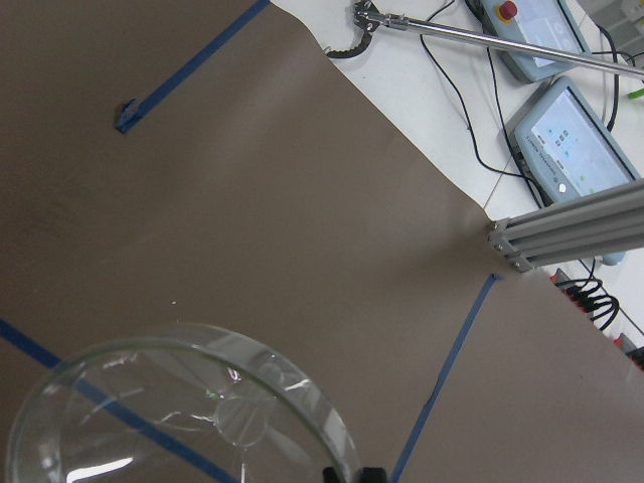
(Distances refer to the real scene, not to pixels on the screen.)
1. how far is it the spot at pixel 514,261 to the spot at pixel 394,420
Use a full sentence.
A straight line from the spot at pixel 514,261 to the spot at pixel 394,420 would be 24.4 centimetres long.
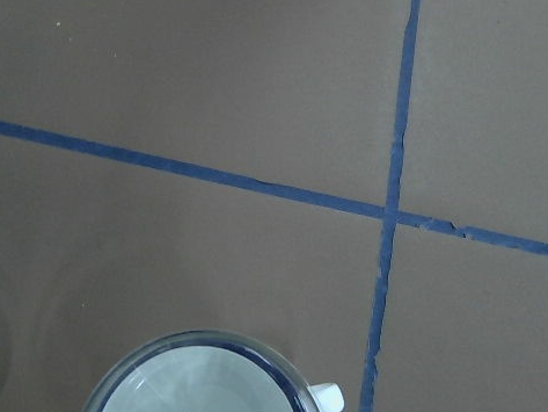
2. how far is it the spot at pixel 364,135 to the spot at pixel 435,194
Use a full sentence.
A straight line from the spot at pixel 364,135 to the spot at pixel 435,194 would be 6.9 centimetres long.
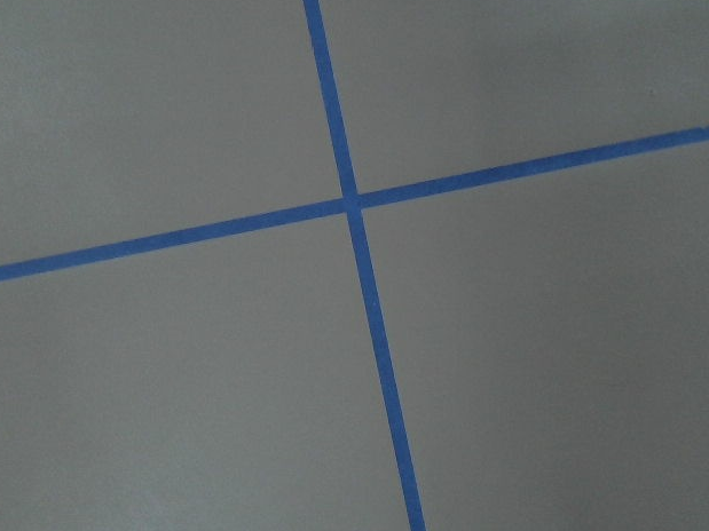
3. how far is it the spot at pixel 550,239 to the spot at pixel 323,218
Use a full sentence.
A straight line from the spot at pixel 550,239 to the spot at pixel 323,218 would be 14.6 centimetres long.
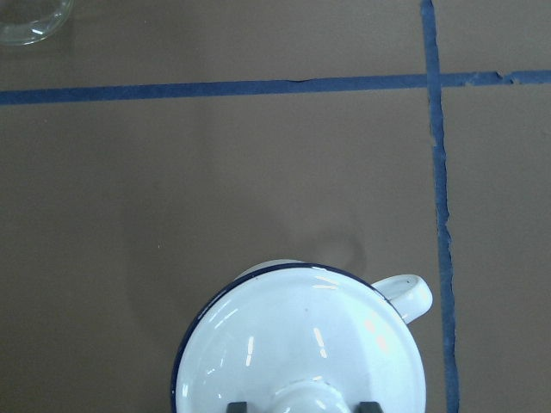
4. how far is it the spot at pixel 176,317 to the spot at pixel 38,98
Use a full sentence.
A straight line from the spot at pixel 176,317 to the spot at pixel 38,98 would be 17.6 centimetres long.
